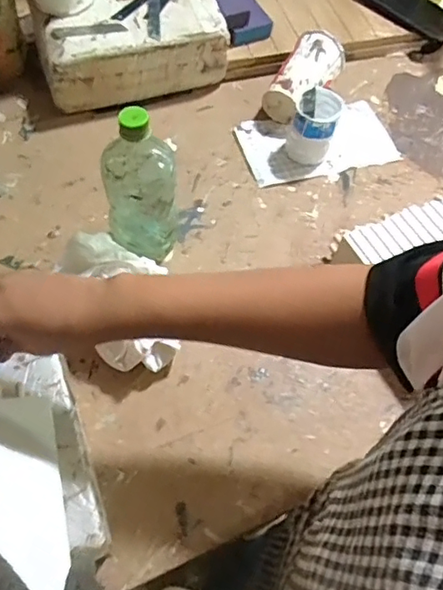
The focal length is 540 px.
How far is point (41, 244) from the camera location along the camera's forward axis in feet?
2.234

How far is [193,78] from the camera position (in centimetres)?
82.8

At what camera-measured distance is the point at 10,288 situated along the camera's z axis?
16.16 inches

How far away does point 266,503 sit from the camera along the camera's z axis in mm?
534

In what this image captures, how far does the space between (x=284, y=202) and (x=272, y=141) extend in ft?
0.372

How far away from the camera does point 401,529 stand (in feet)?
0.822

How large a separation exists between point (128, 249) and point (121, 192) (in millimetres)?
103

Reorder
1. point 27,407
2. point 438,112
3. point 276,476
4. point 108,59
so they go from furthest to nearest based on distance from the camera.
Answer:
point 438,112 > point 108,59 > point 276,476 > point 27,407

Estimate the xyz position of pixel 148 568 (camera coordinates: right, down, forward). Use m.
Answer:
(-0.068, 0.255, 0.501)

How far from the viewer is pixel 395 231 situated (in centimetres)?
65.7

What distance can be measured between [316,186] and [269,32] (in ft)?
0.954

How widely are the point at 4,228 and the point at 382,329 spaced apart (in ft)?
1.668

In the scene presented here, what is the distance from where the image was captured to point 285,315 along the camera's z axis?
405 millimetres

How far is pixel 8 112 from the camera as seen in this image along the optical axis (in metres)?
0.792

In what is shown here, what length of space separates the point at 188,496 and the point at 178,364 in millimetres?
143

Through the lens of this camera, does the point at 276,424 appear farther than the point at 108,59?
No

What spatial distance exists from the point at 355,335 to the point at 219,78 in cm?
58.8

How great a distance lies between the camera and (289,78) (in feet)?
2.597

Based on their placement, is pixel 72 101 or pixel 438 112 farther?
pixel 438 112

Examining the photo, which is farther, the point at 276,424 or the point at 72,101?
the point at 72,101

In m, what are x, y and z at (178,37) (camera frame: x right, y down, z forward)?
(-0.063, -0.370, 0.767)

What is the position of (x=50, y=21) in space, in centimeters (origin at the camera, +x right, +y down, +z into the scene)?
(-24.6, -39.3, 75.8)

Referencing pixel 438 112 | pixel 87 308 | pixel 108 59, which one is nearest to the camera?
pixel 87 308
